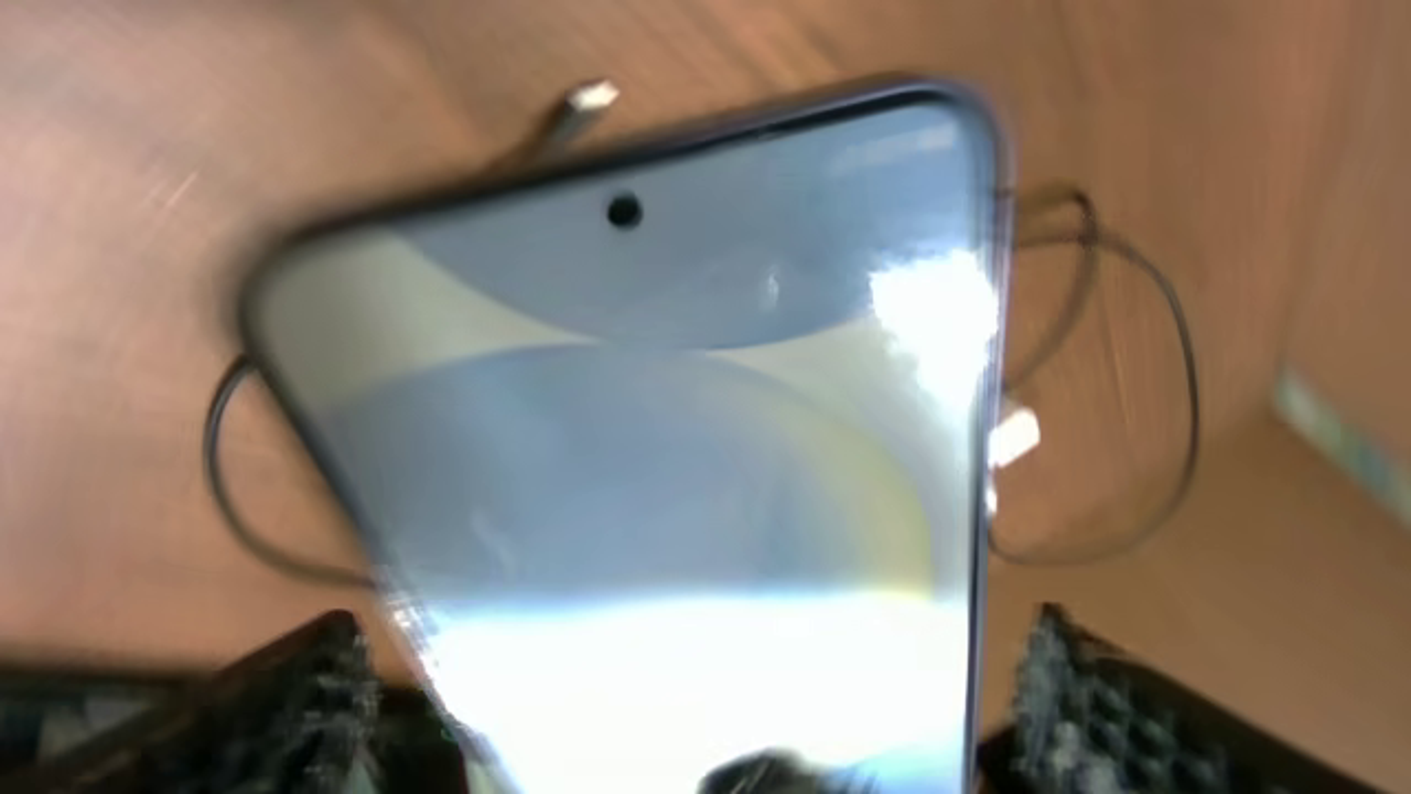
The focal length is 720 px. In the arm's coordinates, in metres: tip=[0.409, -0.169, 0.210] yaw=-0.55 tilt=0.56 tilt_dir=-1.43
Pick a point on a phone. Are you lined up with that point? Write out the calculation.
Phone: at (752, 581)
Spot straight below the gripper: (451, 7)
Error right in the picture ≈ 0.010 m
Error up in the picture ≈ 0.004 m
Picture right, in the arm's axes = (cos(yaw), sin(yaw)) = (cos(-0.55), sin(-0.55)) = (0.853, -0.523)
Picture up, in the arm's axes = (-sin(yaw), cos(yaw)) = (0.523, 0.853)
Move = error right × picture right + error up × picture up = 0.010 × (0.853, -0.523) + 0.004 × (0.523, 0.853) = (0.011, -0.002) m
Target = tip + move = (0.409, -0.169) + (0.011, -0.002) = (0.420, -0.171) m
Distance to move = √(0.011² + (-0.002)²) = 0.011 m
Lined up (within 0.02 m)? 0.011 < 0.02, so yes
